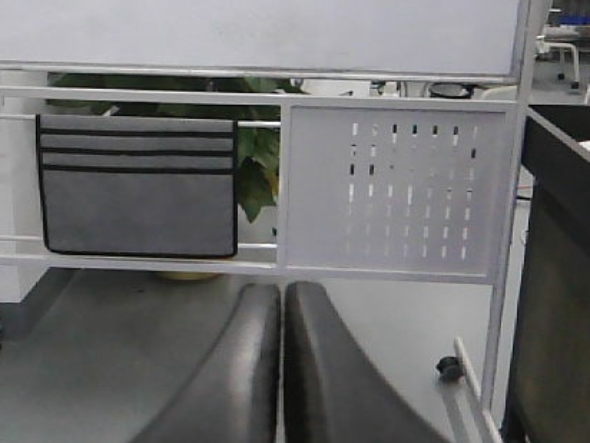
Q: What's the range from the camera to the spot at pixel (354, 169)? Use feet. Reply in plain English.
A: Around 4.6 ft.
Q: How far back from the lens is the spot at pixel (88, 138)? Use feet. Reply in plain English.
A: The camera is 4.5 ft from the spot at pixel (88, 138).
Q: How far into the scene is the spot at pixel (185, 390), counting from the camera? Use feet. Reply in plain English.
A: 0.3 ft or so.
